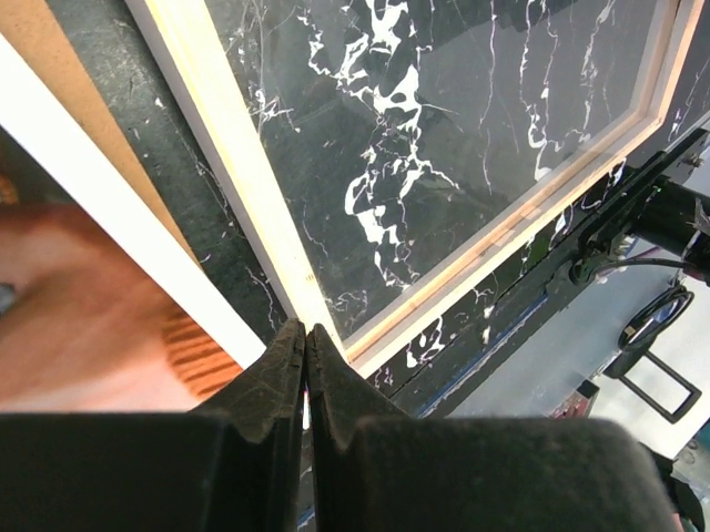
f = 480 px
Q: For this image, determine the depth of the surface at (67, 102). I need it in cm.
A: 13.2
Q: What depth does the camera see the surface at (226, 378) at, in cm?
A: 23.8
Q: Could you work out the distance between the surface at (346, 49) and the surface at (201, 287), in cm?
A: 11.4
Q: Assess if the surface at (296, 347) is at a larger distance from the camera than the surface at (201, 287). Return a boolean.
A: false
Q: whats closer to the camera the surface at (484, 300) or the surface at (171, 265)
A: surface at (171, 265)
Q: What's the distance to the surface at (346, 49) from the camera position, in cm?
A: 19.2
Q: How much is the distance from the surface at (171, 265) to the surface at (296, 347), in cm?
A: 9.0
